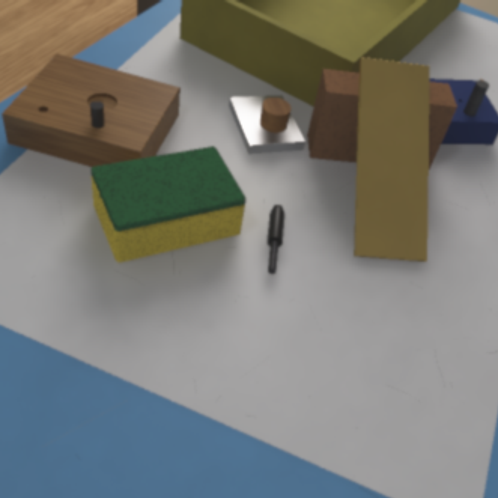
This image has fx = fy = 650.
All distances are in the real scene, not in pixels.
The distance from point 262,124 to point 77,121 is 15.8 cm.
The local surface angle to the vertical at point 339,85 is 89 degrees.
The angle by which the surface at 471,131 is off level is 90 degrees.
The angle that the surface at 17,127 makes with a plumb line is 1 degree.
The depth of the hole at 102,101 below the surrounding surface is 0.4 cm.
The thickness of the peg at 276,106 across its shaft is 2.6 cm.
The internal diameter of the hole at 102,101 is 2.4 cm.
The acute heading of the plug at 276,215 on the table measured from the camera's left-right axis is 84 degrees.
